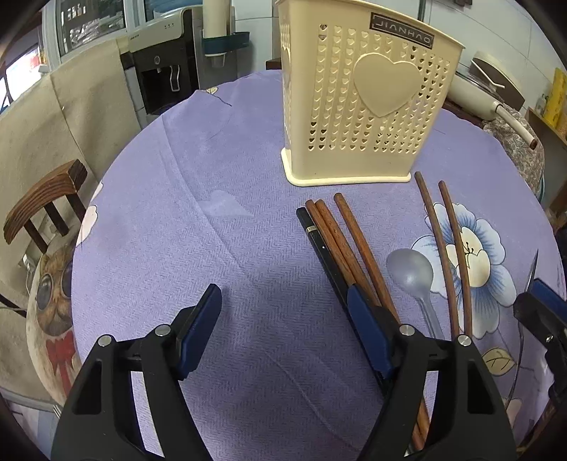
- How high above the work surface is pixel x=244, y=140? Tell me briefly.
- It's 0.0 cm up.
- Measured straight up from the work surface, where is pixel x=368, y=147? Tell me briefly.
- Its height is 3.8 cm.
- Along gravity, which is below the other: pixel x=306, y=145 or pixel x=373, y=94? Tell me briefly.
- It's pixel x=306, y=145.
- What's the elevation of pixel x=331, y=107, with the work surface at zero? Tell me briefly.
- It's 7.1 cm up.
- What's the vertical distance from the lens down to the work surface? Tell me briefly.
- The camera is at 12.8 cm.
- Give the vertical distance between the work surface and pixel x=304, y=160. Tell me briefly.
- It's 2.3 cm up.
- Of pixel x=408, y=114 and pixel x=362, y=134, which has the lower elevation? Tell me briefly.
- It's pixel x=362, y=134.
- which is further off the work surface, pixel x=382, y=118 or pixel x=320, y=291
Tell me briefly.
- It's pixel x=382, y=118.
